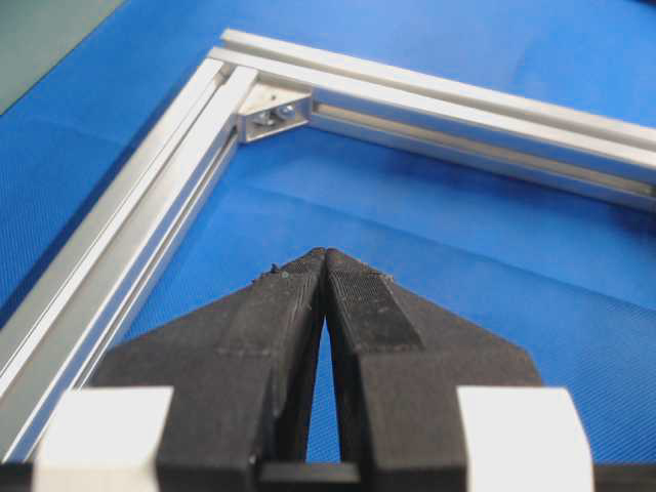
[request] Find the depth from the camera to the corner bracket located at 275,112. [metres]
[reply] Roughly 0.321 metres.
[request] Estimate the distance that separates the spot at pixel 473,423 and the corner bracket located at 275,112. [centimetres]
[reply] Roughly 27.2 centimetres.
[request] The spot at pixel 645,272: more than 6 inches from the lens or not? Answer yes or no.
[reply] Yes.
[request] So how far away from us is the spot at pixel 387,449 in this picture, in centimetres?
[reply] Roughly 6.2 centimetres.
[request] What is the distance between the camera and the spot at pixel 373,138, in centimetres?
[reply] Roughly 33.1 centimetres.
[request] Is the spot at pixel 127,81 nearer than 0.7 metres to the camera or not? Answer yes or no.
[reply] Yes.
